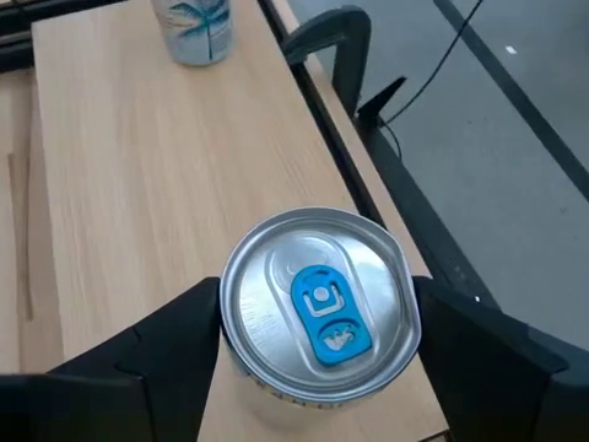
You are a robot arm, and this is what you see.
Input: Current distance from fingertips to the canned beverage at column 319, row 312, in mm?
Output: 13 mm.
